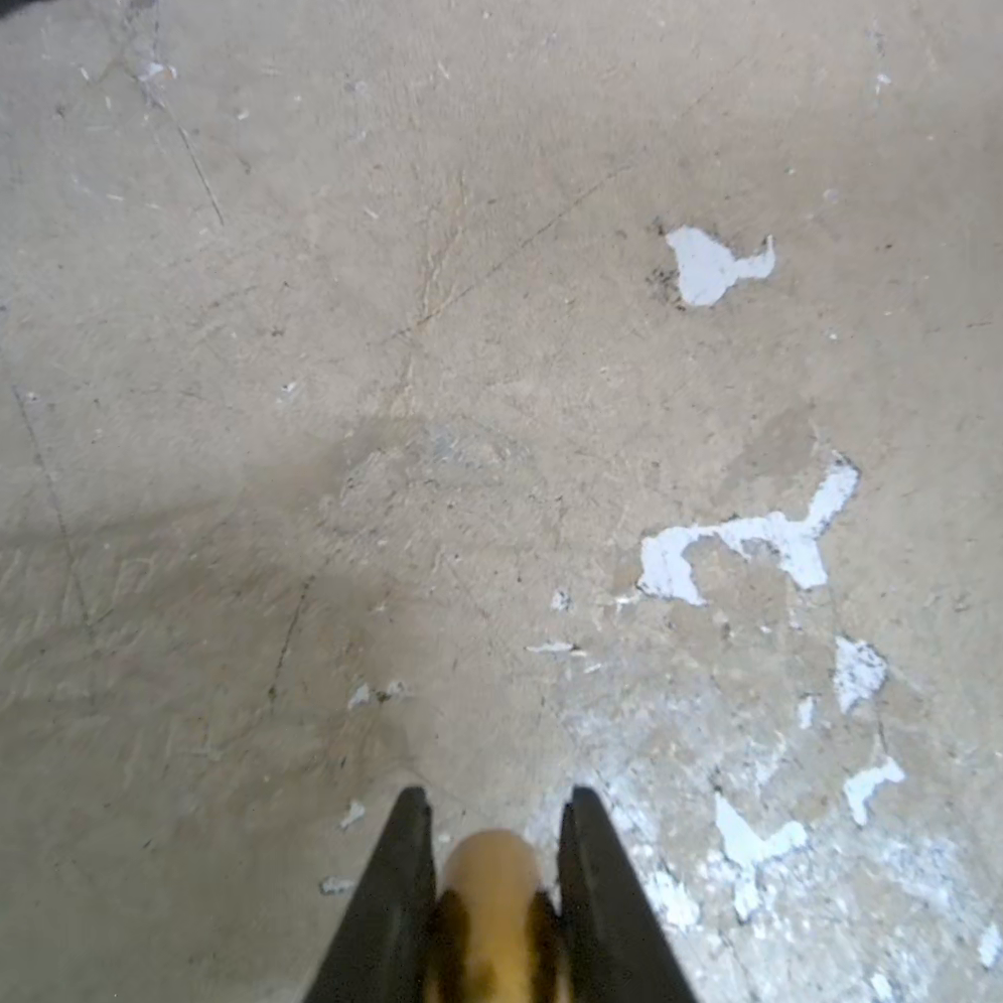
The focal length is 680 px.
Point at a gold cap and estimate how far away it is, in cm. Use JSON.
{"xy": [489, 929], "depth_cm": 7.4}
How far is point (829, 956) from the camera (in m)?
0.141
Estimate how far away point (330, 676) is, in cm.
13.8
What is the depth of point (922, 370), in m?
0.179
